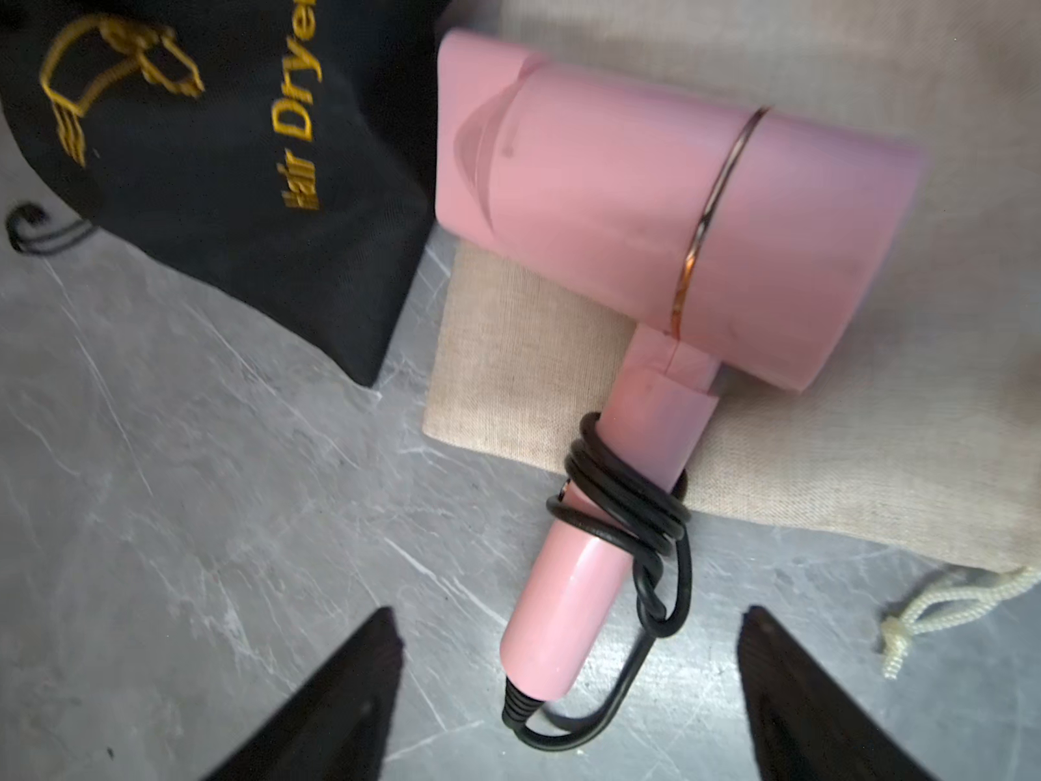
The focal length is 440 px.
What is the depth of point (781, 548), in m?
0.170
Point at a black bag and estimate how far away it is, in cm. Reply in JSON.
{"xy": [228, 128], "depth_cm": 16.4}
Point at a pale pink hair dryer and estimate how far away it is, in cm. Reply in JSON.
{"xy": [714, 218], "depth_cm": 11.0}
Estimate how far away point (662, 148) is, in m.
0.116
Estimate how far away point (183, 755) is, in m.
0.250
